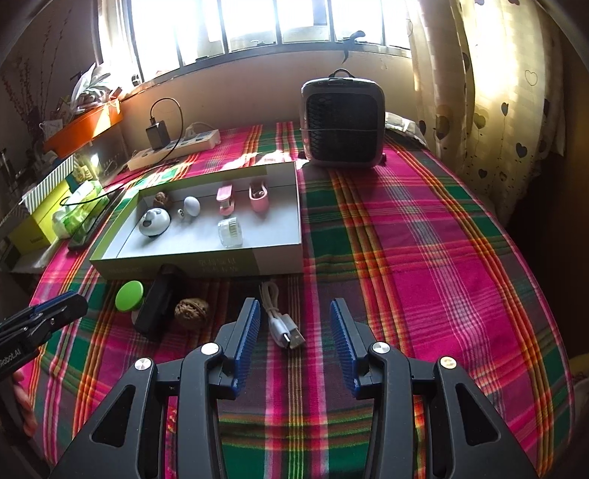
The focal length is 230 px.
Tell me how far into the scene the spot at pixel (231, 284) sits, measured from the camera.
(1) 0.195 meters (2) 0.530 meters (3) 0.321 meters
(1)
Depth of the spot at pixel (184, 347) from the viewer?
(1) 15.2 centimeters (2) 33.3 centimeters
(1)
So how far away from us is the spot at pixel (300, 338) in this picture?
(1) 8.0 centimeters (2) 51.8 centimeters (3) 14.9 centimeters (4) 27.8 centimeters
(3)
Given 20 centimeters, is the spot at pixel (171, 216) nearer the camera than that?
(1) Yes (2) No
(2)
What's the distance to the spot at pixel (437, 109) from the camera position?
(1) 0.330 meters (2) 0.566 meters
(1)
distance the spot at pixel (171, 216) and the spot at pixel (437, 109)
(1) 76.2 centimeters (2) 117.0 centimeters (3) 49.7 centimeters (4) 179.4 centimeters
(3)
